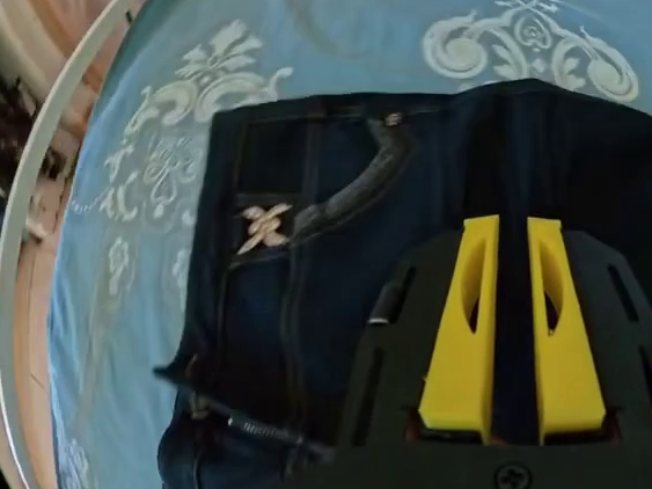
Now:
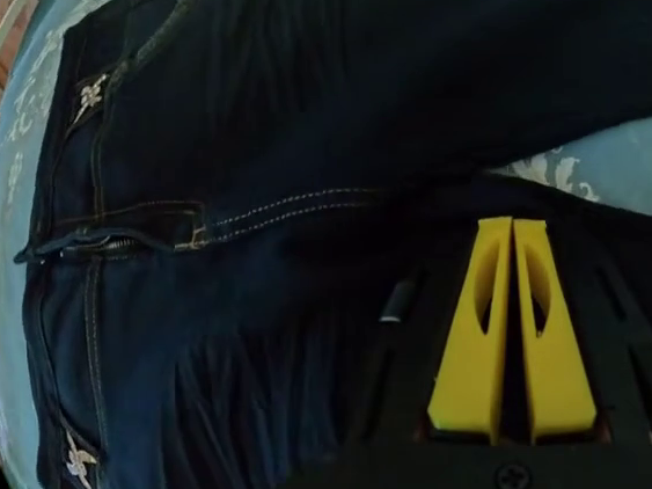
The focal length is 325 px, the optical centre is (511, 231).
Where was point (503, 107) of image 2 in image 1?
out of view
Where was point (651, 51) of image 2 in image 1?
out of view
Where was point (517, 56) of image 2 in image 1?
out of view
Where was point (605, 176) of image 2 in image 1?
out of view
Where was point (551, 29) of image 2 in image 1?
out of view
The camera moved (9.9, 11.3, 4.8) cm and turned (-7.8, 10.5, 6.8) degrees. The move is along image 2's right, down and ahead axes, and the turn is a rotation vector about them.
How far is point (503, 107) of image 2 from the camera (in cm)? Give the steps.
In image 1: out of view, so can't triangulate
Estimated depth: about 20.9 cm
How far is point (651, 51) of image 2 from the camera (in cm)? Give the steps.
In image 1: out of view, so can't triangulate
Estimated depth: about 28.5 cm
